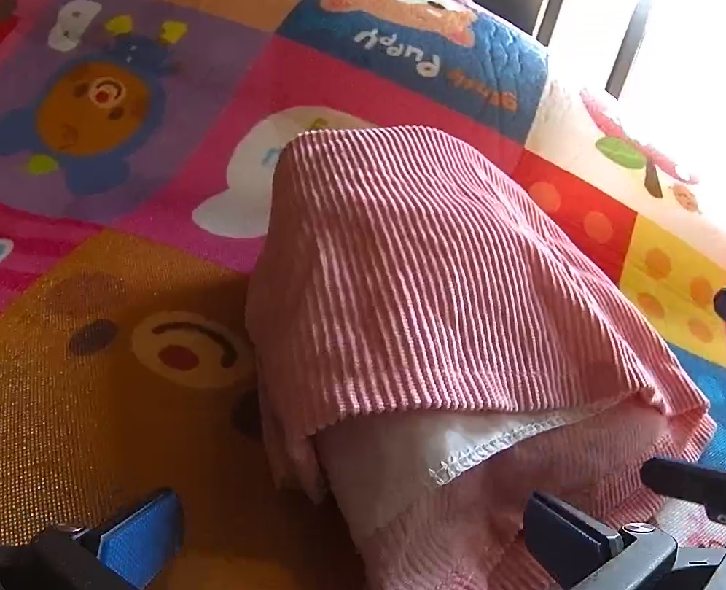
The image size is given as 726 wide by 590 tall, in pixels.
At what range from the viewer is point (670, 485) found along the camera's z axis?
161 millimetres

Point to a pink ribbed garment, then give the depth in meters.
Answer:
(444, 318), 0.169 meters

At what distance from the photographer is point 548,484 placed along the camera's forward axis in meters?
0.173

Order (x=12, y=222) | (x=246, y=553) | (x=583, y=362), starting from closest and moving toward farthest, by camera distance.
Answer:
(x=246, y=553) < (x=583, y=362) < (x=12, y=222)

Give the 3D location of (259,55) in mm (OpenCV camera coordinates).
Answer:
(-70, -170, 354)

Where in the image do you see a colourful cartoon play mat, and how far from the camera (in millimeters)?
(57, 99), 327 millimeters

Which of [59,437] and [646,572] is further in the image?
[59,437]

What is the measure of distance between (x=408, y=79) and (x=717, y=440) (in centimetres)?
30.3

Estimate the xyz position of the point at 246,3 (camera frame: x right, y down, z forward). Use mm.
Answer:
(-86, -224, 367)

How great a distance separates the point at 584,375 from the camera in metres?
0.188

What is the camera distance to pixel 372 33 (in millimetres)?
373

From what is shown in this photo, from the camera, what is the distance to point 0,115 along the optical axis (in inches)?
12.42

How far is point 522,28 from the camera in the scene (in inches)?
40.05

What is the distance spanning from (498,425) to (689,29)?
273.1 cm

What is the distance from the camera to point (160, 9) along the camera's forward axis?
356 millimetres

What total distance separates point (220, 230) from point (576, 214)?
0.758 feet

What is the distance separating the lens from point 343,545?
0.506ft

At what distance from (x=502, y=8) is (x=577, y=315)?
3.227ft

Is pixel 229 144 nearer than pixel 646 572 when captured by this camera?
No
